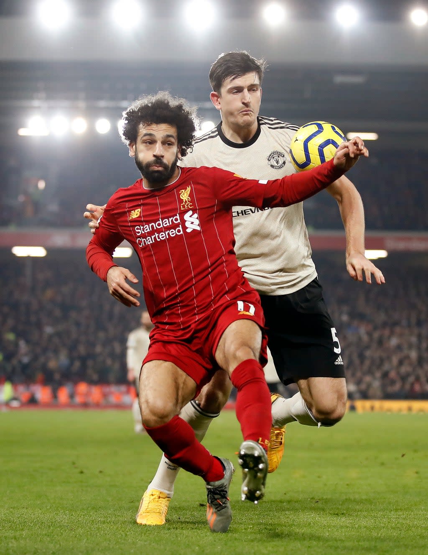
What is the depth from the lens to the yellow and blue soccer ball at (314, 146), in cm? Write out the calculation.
Edge pixels: (291, 140), (346, 140)
Real span across the view ≈ 32.7 cm
Span in the image = 346 - 291 = 55 px
Focal length ≈ 740 px
Distance = focal length * real span / span in the image = 740 * 32.7 / 55 = 440.0 cm
